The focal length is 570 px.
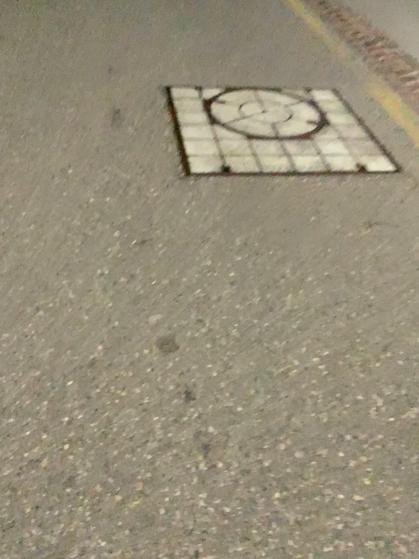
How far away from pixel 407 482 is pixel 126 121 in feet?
7.78

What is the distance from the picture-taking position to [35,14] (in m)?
4.75

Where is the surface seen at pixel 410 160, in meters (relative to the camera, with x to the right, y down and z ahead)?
(1.08, -0.64, 3.06)

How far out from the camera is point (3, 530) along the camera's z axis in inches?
53.0

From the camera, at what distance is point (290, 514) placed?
145 cm

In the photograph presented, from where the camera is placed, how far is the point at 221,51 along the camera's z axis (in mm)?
4292

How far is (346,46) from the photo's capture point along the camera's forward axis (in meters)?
4.59

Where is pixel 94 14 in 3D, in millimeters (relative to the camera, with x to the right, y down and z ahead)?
(-1007, -2311, 4876)

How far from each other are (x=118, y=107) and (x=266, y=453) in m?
2.37

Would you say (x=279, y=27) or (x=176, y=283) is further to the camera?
(x=279, y=27)

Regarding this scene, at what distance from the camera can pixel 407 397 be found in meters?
1.79

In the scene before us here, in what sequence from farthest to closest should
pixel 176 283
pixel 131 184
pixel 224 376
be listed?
pixel 131 184, pixel 176 283, pixel 224 376

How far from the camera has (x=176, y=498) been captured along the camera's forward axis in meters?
1.45

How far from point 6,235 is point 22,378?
2.52 feet

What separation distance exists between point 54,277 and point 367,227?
1.37 meters

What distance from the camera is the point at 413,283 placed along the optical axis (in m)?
2.25

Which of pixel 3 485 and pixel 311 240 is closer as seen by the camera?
pixel 3 485

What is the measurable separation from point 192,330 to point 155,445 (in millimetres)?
467

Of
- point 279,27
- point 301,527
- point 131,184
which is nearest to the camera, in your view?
point 301,527

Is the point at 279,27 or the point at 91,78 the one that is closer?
the point at 91,78

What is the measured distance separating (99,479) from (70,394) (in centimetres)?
30

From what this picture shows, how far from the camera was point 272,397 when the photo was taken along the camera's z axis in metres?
1.74

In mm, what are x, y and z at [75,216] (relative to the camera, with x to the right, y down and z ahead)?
(-568, -267, 2382)
